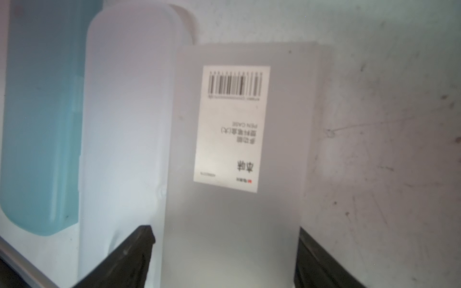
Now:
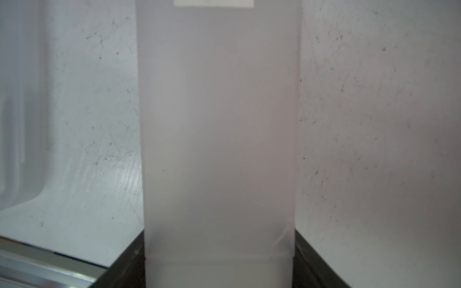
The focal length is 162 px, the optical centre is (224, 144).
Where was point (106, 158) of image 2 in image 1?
out of view
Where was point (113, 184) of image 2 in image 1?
out of view
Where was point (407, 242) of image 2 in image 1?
out of view
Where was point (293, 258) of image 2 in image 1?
moved
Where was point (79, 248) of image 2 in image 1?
out of view
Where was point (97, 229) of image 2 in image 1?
out of view
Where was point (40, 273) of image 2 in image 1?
out of view
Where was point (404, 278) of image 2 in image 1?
out of view
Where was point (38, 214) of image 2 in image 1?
out of view
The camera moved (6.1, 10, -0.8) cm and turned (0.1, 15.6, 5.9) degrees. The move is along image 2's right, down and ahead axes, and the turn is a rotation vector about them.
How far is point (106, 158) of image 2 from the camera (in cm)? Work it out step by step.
Same point in image 1: out of view, so can't triangulate
Depth by eye ≈ 11.7 cm
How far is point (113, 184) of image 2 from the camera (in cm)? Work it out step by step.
Same point in image 1: out of view, so can't triangulate
Depth by eye ≈ 11.8 cm
